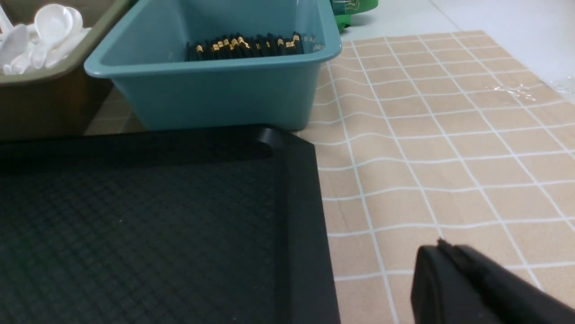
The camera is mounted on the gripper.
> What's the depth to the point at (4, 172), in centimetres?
38.7
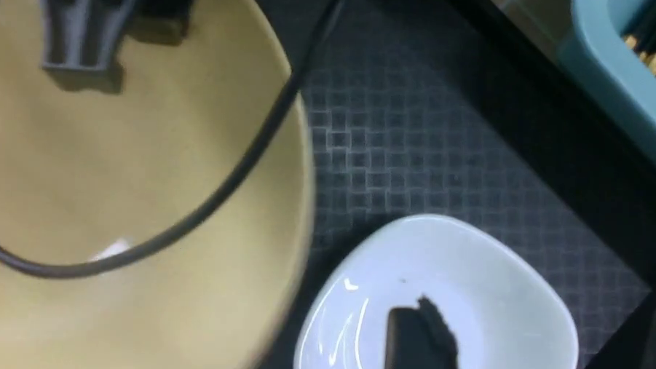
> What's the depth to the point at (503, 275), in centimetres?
33.4
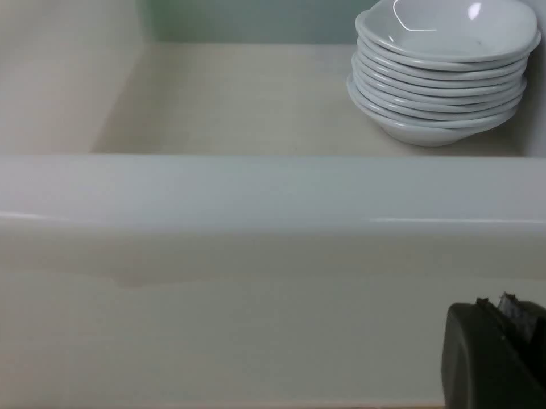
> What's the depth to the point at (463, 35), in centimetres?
41.6
